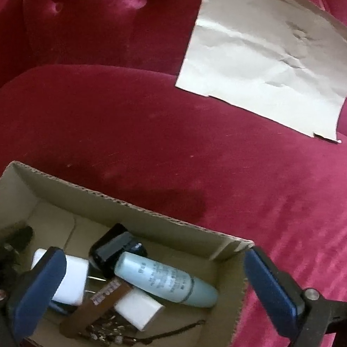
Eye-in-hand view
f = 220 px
the brown strip @ (93, 307) z-depth: 5.2 inches
spatial distance the pale blue tube @ (164, 281) to the spot at pixel (176, 327): 2.3 inches
real distance the red velvet armchair @ (231, 171) to the small white block @ (138, 310): 7.2 inches
